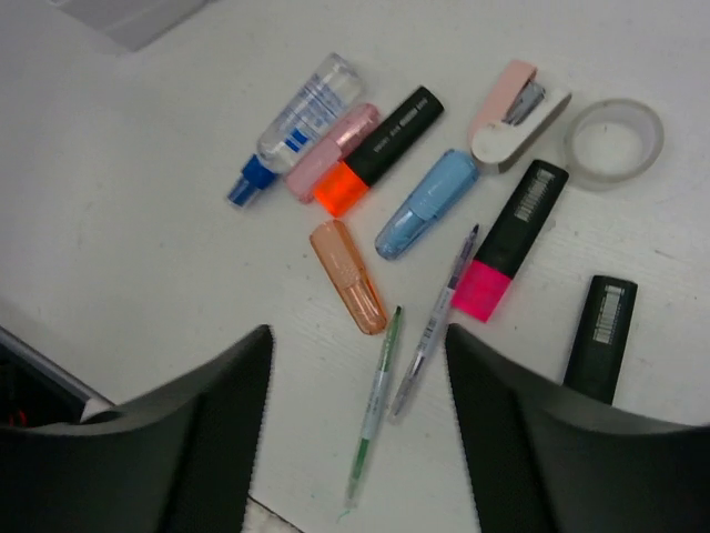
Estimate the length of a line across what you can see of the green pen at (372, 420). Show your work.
Actual span ≈ 14.7 cm
Edges: (350, 507), (401, 307)
Span in pixels = √((401 - 350)² + (507 - 307)²) = 206 px
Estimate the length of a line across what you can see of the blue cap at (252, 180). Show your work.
Actual span ≈ 3.7 cm
Edges: (233, 203), (264, 167)
Span in pixels = √((264 - 233)² + (203 - 167)²) = 48 px
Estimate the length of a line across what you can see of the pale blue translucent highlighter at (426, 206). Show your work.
Actual span ≈ 2.4 cm
Edges: (412, 193), (439, 218)
Span in pixels = √((439 - 412)² + (218 - 193)²) = 37 px
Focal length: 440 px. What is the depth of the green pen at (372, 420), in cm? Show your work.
Distance from the camera = focal length × actual span / span in pixels = 440 × 14.7 / 206 = 31.4 cm
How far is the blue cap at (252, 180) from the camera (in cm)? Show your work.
Distance from the camera = focal length × actual span / span in pixels = 440 × 3.7 / 48 = 33.9 cm
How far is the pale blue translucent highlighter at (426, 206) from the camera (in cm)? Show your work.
Distance from the camera = focal length × actual span / span in pixels = 440 × 2.4 / 37 = 28.5 cm
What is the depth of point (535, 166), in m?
0.27
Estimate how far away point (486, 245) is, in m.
0.27
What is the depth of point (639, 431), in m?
0.06
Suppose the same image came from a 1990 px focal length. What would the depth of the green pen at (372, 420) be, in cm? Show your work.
Distance from the camera = focal length × actual span / span in pixels = 1990 × 14.7 / 206 = 142.0 cm
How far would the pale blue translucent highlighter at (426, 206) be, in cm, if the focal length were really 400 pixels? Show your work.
Distance from the camera = focal length × actual span / span in pixels = 400 × 2.4 / 37 = 25.9 cm
